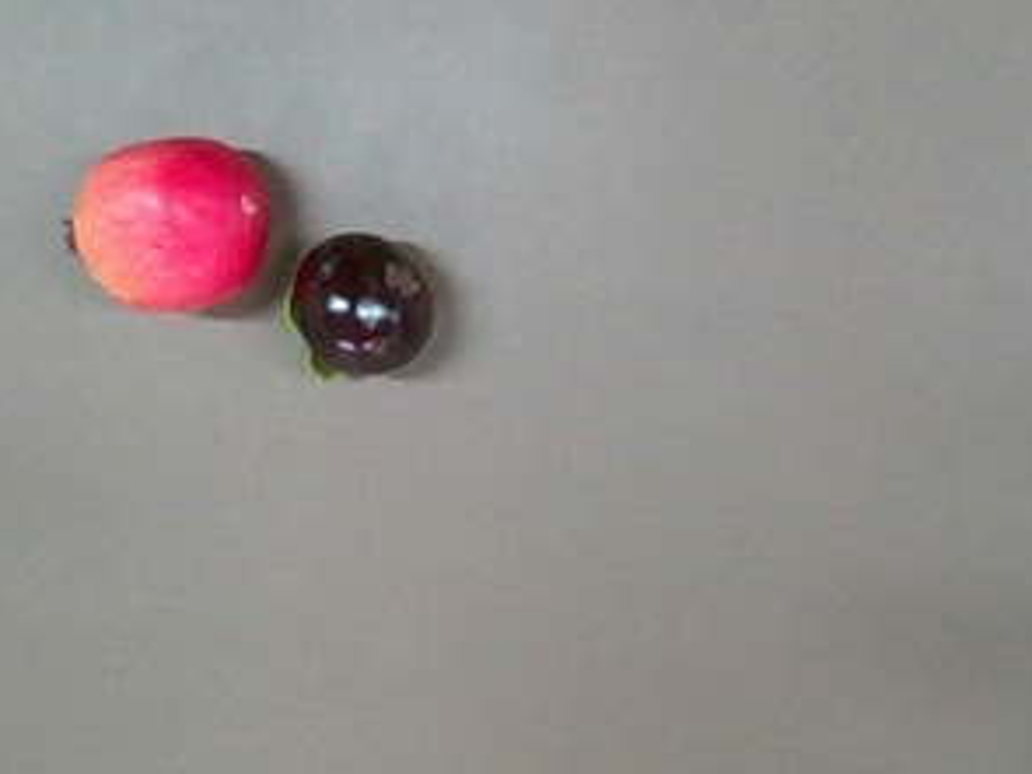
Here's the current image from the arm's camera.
**Is the dark round fruit at (362, 302) narrow enough for a parallel gripper with a 0.028 meters stroke? Format: JSON**
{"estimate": false}

**Which way must the mottled red apple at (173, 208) move to reach the dark round fruit at (362, 302), left or right? Format: JSON**
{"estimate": "right"}

**Is the mottled red apple under 0.04 meters across? Format: JSON**
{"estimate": false}

